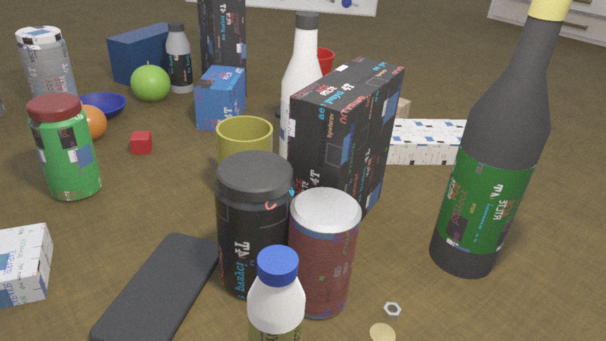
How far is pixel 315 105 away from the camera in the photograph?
0.41 metres

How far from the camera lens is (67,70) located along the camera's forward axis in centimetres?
75.2

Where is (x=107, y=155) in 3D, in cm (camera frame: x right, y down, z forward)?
(-30.5, -2.3, 66.3)

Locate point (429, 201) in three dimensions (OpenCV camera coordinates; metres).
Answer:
(0.182, 0.045, 0.612)

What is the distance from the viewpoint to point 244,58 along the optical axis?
32.89 inches

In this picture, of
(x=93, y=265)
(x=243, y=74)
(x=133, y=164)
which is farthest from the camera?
(x=243, y=74)

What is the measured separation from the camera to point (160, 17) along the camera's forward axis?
53.67 inches

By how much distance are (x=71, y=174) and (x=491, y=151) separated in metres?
0.49

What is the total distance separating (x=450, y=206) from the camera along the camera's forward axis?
466mm

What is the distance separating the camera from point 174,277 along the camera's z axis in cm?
45.6

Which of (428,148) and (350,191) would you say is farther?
(428,148)

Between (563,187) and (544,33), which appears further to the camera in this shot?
(563,187)

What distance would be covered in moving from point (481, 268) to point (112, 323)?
1.285 feet

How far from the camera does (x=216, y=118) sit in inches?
28.99

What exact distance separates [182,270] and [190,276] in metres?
0.01

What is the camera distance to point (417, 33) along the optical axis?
4.545 feet

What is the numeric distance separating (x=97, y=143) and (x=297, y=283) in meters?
0.51

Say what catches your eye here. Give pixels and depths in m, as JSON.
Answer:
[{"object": "jar", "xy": [250, 213], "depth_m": 0.379}, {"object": "block", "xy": [137, 51], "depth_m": 0.861}, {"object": "nut", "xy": [393, 308], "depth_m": 0.445}, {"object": "bottle", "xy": [276, 297], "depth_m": 0.308}]
